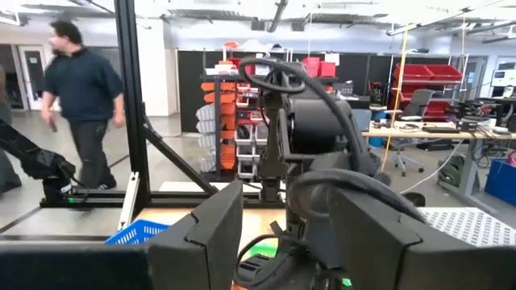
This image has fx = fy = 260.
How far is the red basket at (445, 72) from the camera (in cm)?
433.6
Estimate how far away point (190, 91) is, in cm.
458.7
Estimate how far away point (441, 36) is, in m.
4.76
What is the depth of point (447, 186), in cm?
298.9
